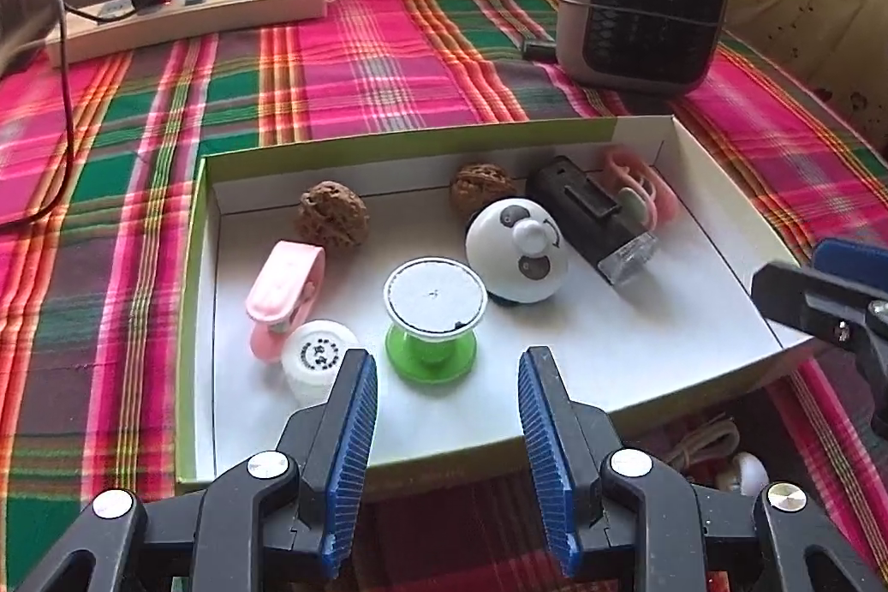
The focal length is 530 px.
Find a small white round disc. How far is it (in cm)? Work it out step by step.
Position in the image: (433, 297)
Opposite edges: (384, 299), (486, 299)
Apparent size = 486 - 384 = 102 px
Physical size: about 3.3 cm
Depth = focal length * physical size / apparent size = 530 * 3.3 / 102 = 17.1 cm
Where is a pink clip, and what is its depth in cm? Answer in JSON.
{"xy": [281, 297], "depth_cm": 17.5}
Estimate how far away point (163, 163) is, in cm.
26.1
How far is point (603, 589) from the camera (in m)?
0.134
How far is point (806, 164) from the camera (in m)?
0.316
